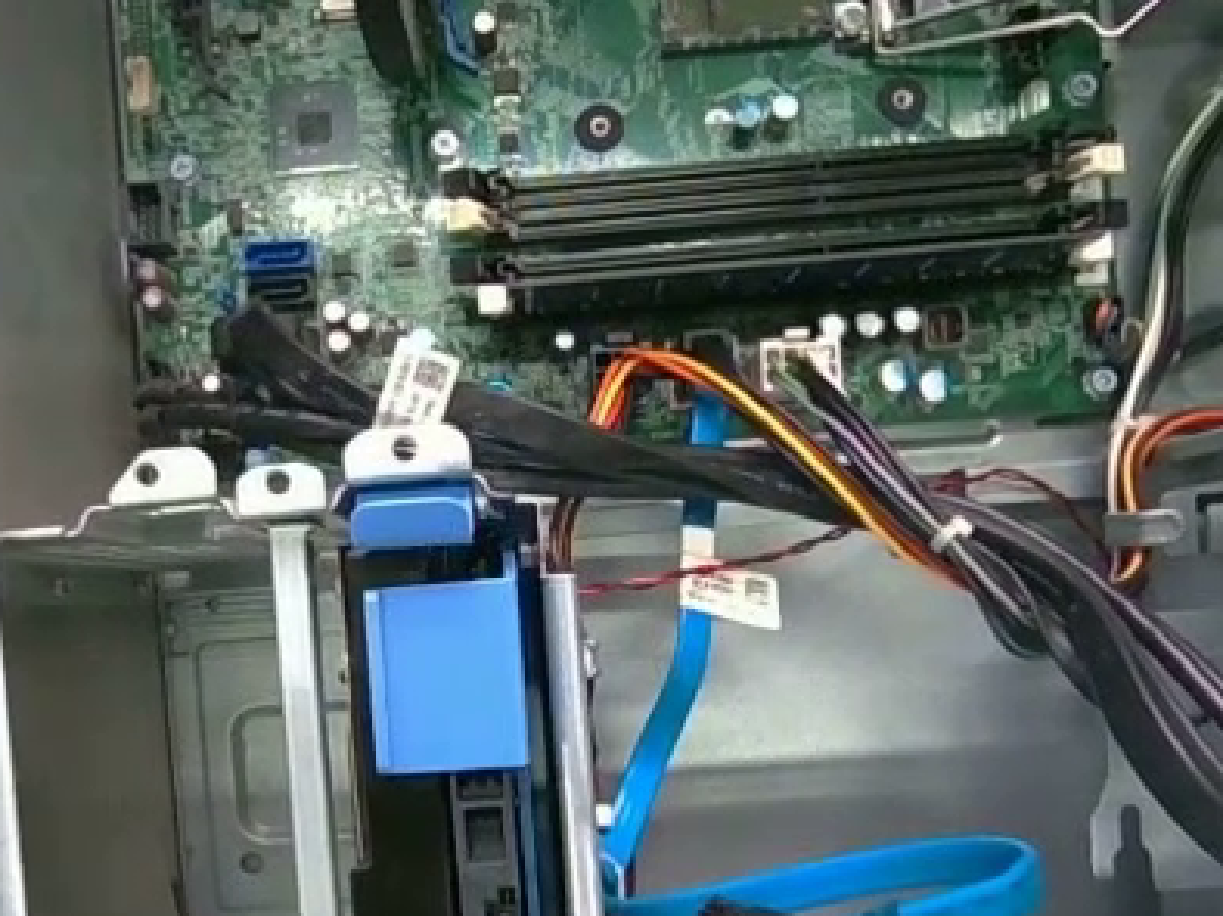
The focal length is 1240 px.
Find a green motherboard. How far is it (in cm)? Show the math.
Location: (637, 23)
Opposite edges: (125, 147), (1063, 147)
Span in pixels = 1063 - 125 = 938 px
Physical span ~ 22.9 cm
Depth = focal length * physical span / span in pixels = 1240 * 22.9 / 938 = 30.3 cm
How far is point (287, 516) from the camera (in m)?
0.17
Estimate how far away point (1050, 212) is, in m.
0.29
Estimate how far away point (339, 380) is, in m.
0.25
